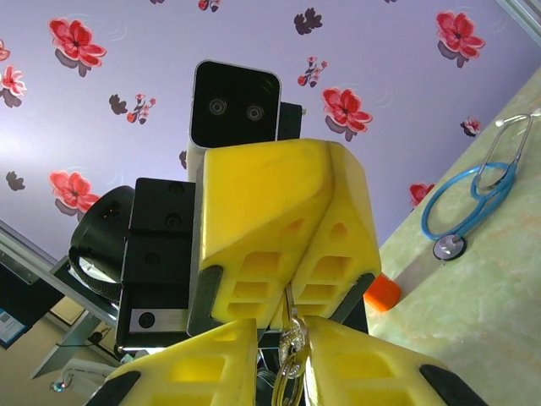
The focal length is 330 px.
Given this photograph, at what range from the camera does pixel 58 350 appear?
83.9 cm

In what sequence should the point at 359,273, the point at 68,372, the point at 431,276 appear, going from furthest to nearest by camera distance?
the point at 68,372 > the point at 431,276 > the point at 359,273

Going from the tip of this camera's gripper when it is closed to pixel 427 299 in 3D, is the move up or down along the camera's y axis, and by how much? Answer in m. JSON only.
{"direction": "down", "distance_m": 0.094}

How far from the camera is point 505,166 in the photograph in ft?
1.589

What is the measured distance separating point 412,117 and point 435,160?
106 mm

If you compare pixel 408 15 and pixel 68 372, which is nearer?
pixel 408 15

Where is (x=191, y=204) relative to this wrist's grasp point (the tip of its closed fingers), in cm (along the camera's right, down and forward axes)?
(-3.7, -3.6, 4.8)

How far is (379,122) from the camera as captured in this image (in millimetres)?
692

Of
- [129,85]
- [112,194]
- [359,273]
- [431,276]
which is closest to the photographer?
[359,273]

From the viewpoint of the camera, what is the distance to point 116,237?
0.196 metres

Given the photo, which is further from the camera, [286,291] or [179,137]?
[179,137]

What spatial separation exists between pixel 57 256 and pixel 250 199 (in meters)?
0.785

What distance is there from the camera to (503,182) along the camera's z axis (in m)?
0.455

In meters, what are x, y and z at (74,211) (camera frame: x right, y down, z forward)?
(-0.419, 0.017, 0.691)

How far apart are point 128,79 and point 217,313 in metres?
0.684

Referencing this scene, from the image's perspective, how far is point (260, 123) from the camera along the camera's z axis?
16.3 cm

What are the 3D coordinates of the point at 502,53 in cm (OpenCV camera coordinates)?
(48.0, -31.3, 68.0)

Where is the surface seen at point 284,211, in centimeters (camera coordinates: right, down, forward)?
(0.2, 0.2, 7.0)

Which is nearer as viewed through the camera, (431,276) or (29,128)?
(431,276)

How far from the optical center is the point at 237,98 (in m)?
0.160

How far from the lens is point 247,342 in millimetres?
75

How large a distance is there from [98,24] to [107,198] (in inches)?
23.80

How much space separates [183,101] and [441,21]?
0.552m

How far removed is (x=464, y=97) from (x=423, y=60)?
0.120m

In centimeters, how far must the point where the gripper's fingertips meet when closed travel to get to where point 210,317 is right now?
2.0

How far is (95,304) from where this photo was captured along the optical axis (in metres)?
0.537

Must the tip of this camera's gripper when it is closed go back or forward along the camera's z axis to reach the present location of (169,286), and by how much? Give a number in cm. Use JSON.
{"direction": "forward", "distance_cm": 4.1}
